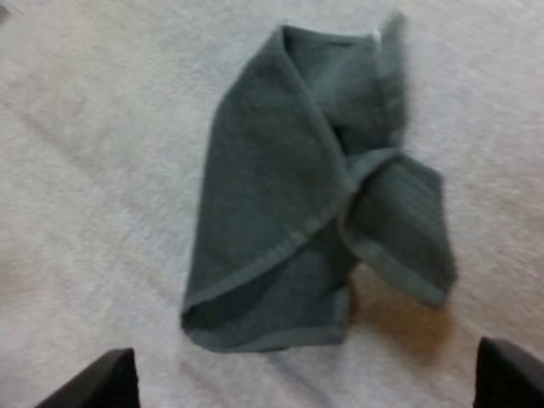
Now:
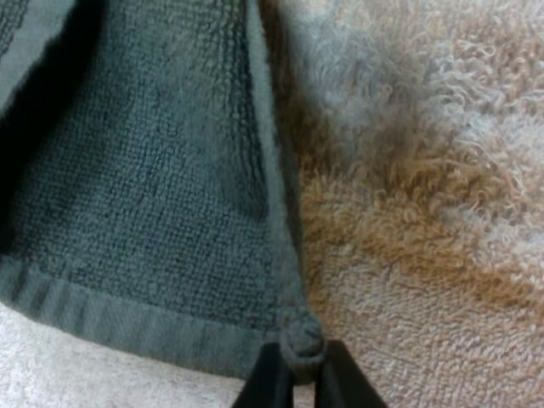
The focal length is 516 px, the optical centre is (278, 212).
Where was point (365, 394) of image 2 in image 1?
on the gripper
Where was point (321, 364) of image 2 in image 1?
on the gripper
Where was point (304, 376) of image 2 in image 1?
on the gripper
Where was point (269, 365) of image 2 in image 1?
on the gripper
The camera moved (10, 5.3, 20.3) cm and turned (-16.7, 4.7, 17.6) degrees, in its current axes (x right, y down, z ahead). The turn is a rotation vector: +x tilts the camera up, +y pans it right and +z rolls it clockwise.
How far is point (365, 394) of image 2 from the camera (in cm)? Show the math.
In image 1: it moves with the camera, so can't triangulate
Depth ~ 7.0 cm
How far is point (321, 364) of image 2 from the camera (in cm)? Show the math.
In image 1: it moves with the camera, so can't triangulate
Depth ~ 7.7 cm
